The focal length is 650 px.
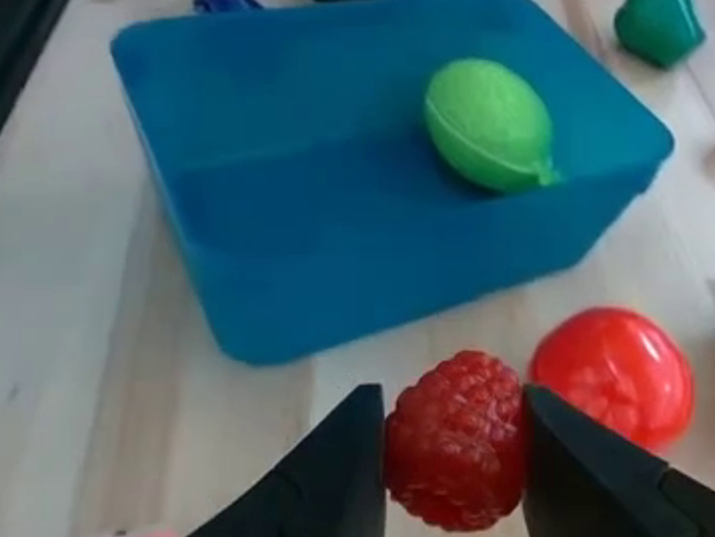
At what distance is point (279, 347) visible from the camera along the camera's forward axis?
226mm

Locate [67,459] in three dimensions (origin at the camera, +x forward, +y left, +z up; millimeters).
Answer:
(207, 90, -60)

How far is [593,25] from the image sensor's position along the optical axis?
432mm

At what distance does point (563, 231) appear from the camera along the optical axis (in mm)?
247

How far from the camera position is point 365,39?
29.0 cm

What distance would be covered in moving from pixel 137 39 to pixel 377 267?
0.411 ft

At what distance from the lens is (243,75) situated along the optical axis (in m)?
0.278

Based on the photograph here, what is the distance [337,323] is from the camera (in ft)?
0.749

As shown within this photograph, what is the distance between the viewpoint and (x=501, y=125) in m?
0.277

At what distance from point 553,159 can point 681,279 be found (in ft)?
0.263

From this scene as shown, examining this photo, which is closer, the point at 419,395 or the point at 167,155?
the point at 419,395

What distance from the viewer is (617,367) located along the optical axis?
0.205m

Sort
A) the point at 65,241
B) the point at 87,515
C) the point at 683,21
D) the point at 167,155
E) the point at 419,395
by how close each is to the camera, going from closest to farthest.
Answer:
the point at 419,395
the point at 87,515
the point at 65,241
the point at 167,155
the point at 683,21

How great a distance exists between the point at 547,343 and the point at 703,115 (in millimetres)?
240

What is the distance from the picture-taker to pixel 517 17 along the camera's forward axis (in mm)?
303

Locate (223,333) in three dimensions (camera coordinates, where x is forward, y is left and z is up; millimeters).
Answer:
(219, 44, -22)

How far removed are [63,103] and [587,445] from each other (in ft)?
0.998

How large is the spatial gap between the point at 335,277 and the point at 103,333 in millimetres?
93

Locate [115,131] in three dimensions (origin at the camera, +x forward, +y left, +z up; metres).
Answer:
(0.307, 0.109, 0.062)

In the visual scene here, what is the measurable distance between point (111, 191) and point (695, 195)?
28.1cm

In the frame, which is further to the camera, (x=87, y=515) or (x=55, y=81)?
(x=55, y=81)

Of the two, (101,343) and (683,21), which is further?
(683,21)

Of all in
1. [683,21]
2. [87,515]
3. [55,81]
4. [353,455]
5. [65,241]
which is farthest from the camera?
[683,21]
